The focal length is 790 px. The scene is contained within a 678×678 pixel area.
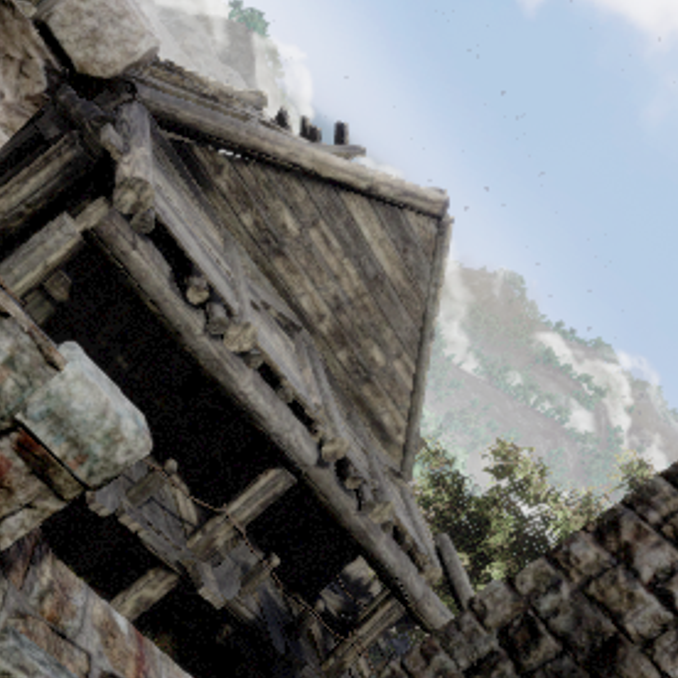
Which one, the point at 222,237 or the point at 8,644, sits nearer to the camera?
the point at 8,644

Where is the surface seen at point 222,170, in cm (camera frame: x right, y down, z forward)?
(-172, -232, 1141)

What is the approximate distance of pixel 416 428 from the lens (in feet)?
48.6

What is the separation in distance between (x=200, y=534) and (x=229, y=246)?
406 centimetres

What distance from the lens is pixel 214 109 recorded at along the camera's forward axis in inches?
439

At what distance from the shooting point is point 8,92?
2.01 meters

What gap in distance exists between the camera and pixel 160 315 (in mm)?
9107

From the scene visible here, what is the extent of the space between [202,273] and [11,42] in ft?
24.1

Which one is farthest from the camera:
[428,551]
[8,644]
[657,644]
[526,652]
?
[428,551]

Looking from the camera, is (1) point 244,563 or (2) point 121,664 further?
(1) point 244,563

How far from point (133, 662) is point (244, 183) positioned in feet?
27.6

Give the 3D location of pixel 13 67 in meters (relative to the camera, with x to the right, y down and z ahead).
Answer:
(-0.84, -0.68, 2.02)

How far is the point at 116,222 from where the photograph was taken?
27.8 feet

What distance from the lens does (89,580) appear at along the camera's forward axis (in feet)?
39.0

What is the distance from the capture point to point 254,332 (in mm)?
9770

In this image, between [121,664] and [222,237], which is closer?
[121,664]

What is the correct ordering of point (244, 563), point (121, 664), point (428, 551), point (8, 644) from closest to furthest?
point (8, 644), point (121, 664), point (244, 563), point (428, 551)

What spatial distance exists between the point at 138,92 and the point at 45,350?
8.54 m

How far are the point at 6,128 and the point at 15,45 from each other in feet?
0.71

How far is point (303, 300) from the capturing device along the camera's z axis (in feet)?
42.0

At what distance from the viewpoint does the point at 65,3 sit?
224cm

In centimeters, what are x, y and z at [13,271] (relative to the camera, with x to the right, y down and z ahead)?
(-346, -69, 812)

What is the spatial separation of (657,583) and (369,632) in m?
8.90
